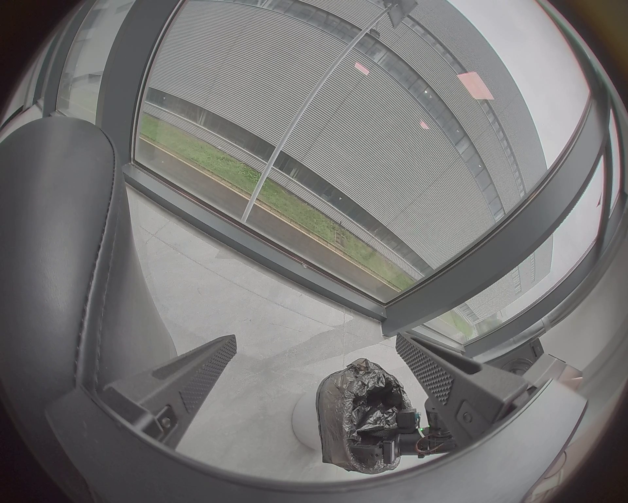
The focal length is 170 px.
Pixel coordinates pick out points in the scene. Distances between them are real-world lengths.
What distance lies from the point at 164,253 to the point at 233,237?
0.768ft

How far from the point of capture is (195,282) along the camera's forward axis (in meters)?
0.428

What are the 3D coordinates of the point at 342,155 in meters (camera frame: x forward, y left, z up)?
(0.465, -0.083, 0.292)

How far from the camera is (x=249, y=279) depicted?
54.0 centimetres

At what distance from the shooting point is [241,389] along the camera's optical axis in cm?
33.3

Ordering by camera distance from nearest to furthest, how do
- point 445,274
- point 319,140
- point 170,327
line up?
point 170,327 → point 319,140 → point 445,274

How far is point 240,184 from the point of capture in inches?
21.52

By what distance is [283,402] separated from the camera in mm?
360

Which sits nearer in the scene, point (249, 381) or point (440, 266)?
point (249, 381)

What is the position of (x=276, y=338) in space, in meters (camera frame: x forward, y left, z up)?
(0.471, 0.117, -0.257)

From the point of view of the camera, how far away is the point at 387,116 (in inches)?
14.83

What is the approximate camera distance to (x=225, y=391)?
1.016ft

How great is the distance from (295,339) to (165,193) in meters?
0.695

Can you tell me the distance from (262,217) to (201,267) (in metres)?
0.271

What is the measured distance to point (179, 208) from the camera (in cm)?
48.6

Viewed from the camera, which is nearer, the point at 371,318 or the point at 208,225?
the point at 208,225

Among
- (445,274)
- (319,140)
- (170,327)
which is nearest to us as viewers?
(170,327)

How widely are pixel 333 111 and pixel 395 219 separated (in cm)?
39.6

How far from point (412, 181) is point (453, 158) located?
16.4cm

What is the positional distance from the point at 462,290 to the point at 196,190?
3.541ft

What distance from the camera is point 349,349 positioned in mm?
591

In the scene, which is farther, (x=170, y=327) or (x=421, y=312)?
(x=421, y=312)

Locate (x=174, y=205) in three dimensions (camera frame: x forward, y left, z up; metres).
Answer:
(0.480, 0.495, 0.168)
